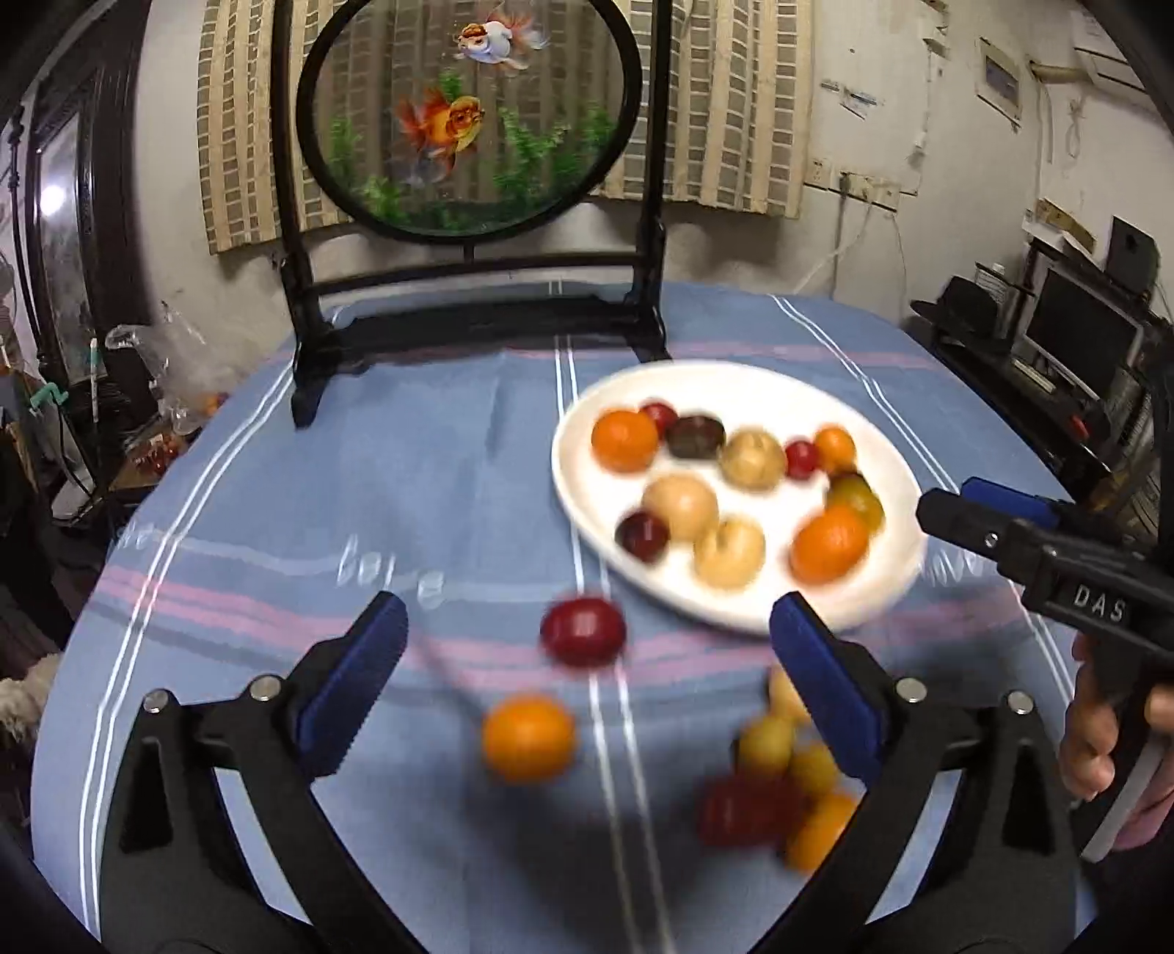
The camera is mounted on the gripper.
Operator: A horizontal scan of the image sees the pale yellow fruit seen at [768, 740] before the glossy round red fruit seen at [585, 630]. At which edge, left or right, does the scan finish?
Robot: left
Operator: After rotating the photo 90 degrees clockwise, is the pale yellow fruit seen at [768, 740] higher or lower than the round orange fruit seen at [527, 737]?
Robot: lower
